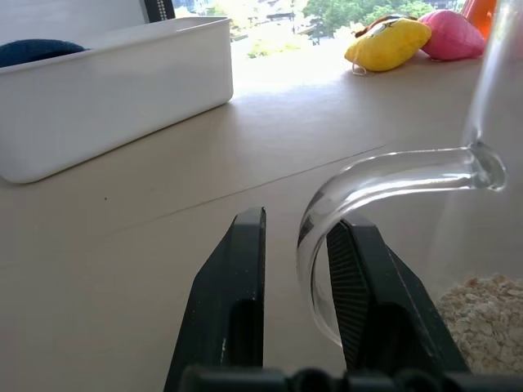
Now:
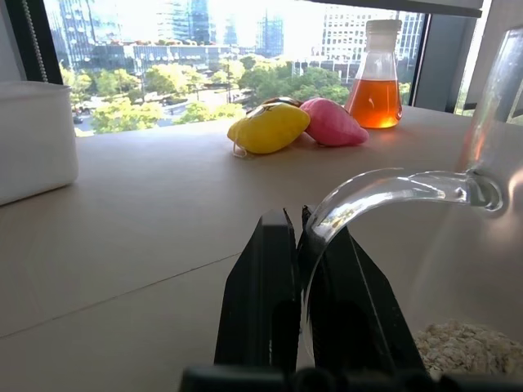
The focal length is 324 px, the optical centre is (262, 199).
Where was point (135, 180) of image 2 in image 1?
[273, 99]
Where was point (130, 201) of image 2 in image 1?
[278, 113]
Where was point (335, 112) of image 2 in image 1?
[458, 23]
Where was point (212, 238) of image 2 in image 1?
[364, 136]
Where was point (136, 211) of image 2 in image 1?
[287, 120]
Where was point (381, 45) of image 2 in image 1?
out of view
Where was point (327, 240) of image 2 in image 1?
on the gripper
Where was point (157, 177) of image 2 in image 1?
[291, 95]
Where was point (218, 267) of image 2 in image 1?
[378, 154]
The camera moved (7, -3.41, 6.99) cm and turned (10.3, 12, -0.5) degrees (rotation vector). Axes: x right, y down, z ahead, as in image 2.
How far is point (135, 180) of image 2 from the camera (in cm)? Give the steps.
Match in image 1: (273, 99)
Lens distortion: small
With the camera's turn undone = (273, 99) rotated by (-10.3, -12, 0.5) degrees = (206, 159)
Shift in x = 206 - 135 = 71 px
Pixels from centre = 206 - 262 = -56 px
Depth = (focal length · move right - pixels from centre · move ahead) / shift = (324 · 7 - (-56) · 6.99) / 71 = (2268 - (-391.44)) / 71 = 2659.44 / 71 = 37.5 cm
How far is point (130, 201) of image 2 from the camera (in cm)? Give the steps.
Match in image 1: (278, 113)
Lens distortion: small
With the camera's turn undone = (278, 113) rotated by (-10.3, -12, 0.5) degrees = (211, 173)
Shift in x = 211 - 130 = 81 px
Pixels from centre = 211 - 262 = -51 px
Depth = (focal length · move right - pixels from centre · move ahead) / shift = (324 · 7 - (-51) · 6.99) / 81 = (2268 - (-356.49)) / 81 = 2624.49 / 81 = 32.4 cm
